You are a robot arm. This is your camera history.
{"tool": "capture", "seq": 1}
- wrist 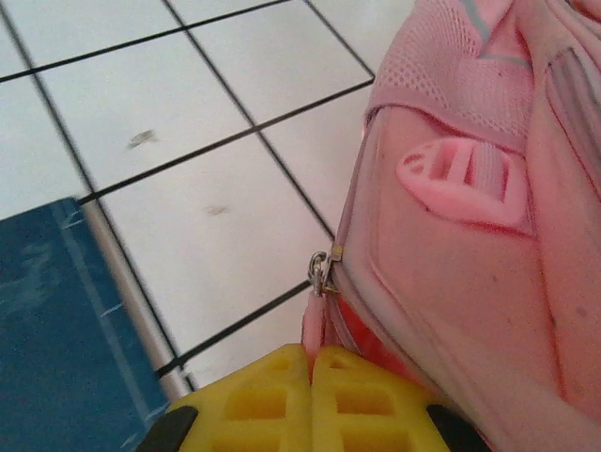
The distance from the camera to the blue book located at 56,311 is 0.17 m.
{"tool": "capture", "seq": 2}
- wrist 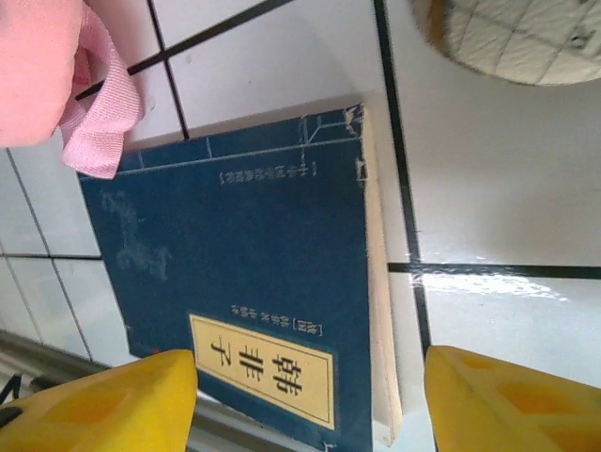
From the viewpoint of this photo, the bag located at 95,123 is 0.17 m away.
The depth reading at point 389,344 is 0.15 m.
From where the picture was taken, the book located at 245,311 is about 0.18 m away.
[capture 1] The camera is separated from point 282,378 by 0.07 m.
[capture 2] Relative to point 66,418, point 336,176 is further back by 0.07 m.
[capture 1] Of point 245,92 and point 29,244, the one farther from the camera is point 245,92.
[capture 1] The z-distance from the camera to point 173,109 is 0.23 m.
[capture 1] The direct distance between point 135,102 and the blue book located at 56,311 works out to 0.13 m.
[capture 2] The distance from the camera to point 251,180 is 0.15 m.
